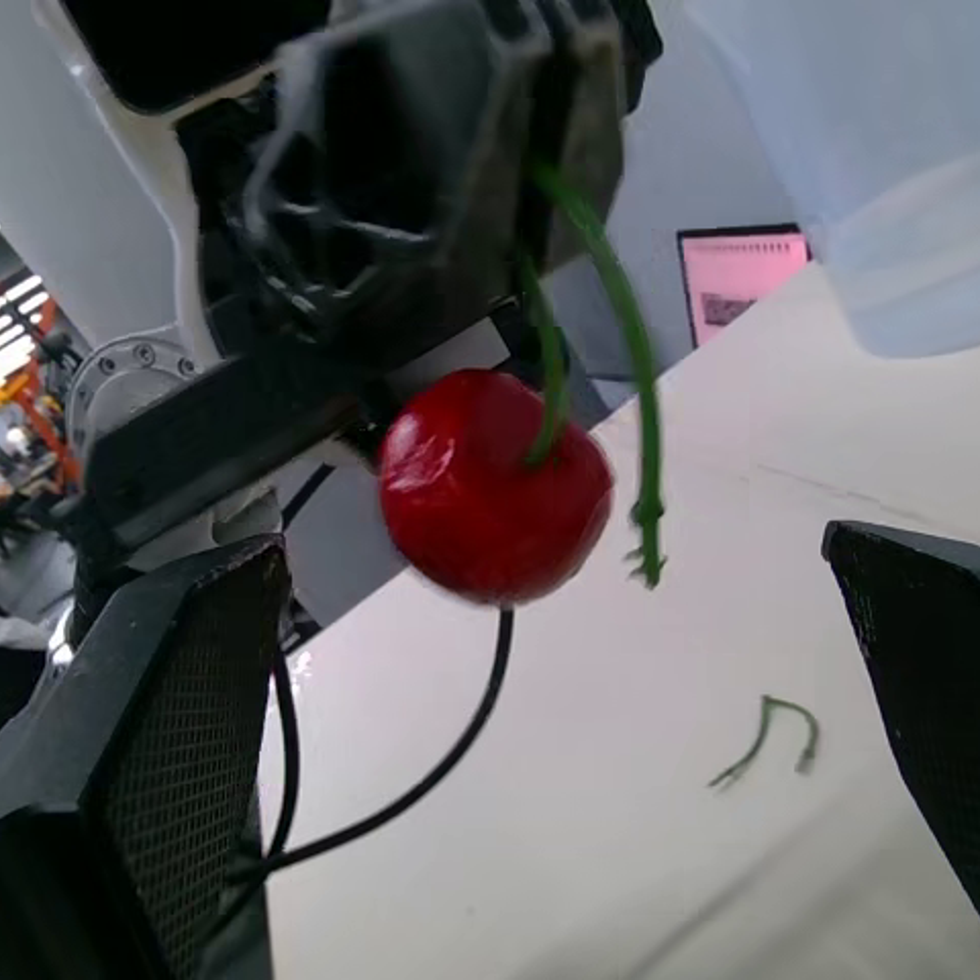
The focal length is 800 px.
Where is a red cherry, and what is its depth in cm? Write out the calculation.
Pixel: (499, 529)
Opposite edges: (396, 419), (580, 562)
Size in pixels = sqrt((580 - 396)^2 + (562 - 419)^2) = 233 px
Real size: about 2.6 cm
Depth = focal length * real size / size in pixels = 800 * 2.6 / 233 = 8.9 cm
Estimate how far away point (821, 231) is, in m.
0.522
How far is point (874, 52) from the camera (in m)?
0.439
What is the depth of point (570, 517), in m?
0.087
